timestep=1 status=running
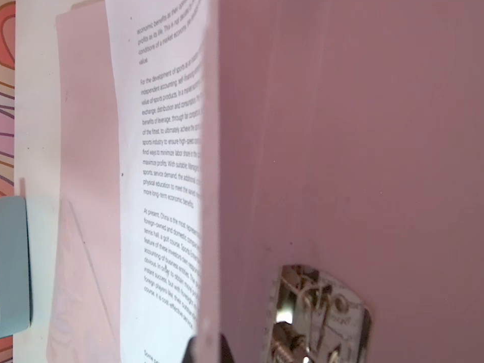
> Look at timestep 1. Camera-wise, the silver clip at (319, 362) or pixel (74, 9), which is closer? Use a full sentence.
The silver clip at (319, 362) and pixel (74, 9) differ in depth, and the closer of them is the silver clip at (319, 362).
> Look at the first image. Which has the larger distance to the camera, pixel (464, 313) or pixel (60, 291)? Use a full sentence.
Comparing pixel (464, 313) with pixel (60, 291), the object at greater depth is pixel (60, 291).
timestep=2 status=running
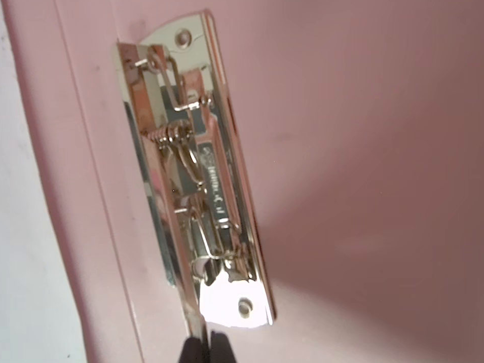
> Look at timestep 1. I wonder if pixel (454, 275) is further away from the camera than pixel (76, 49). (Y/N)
N
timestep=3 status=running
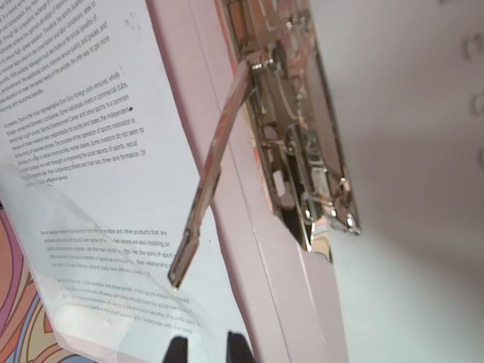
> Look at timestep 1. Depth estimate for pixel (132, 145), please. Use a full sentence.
From the look of it, pixel (132, 145) is 8.0 inches from the camera.
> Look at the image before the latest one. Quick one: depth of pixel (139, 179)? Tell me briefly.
Pixel (139, 179) sits 4.7 inches from the camera.
